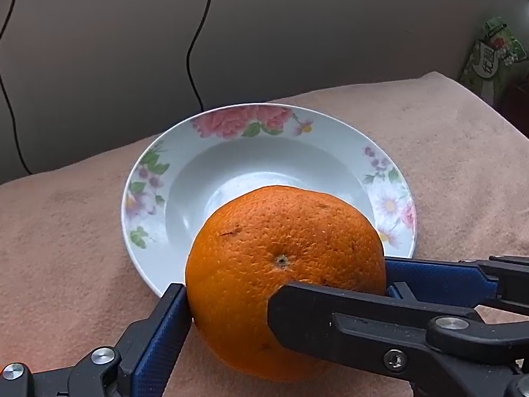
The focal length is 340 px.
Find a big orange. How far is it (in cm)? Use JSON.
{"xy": [272, 237], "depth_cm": 10.3}
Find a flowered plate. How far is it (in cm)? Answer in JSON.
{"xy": [217, 156], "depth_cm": 24.0}
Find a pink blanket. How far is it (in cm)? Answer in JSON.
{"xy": [26, 274], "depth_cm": 16.9}
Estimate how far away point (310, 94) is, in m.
0.341
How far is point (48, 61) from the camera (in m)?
0.272
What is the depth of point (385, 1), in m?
0.472
